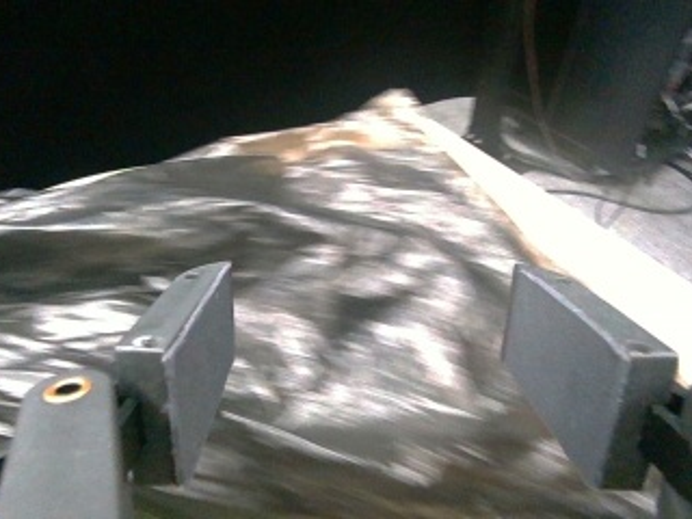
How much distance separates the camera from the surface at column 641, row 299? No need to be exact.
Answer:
42 centimeters
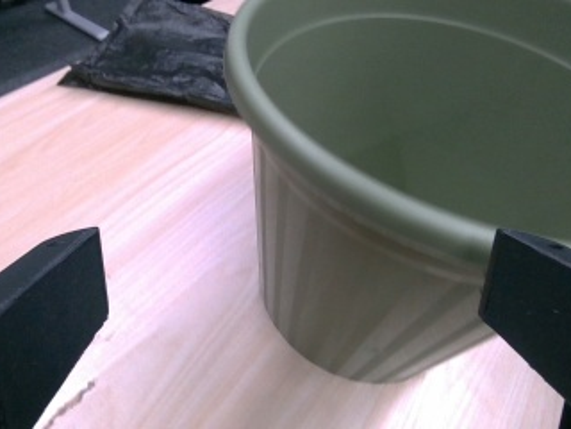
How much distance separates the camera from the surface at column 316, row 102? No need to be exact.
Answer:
27 centimeters
